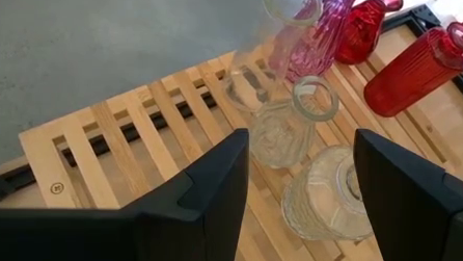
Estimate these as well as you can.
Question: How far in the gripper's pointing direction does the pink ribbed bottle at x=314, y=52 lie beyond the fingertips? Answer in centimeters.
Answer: 25.1

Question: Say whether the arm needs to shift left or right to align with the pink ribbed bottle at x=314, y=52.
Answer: right

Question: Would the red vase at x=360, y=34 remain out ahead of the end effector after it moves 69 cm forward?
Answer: No

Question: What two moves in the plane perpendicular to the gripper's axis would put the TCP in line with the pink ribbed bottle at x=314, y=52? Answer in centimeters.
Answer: 3.6 right, 3.6 down

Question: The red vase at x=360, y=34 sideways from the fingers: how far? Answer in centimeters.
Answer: 9.5 right

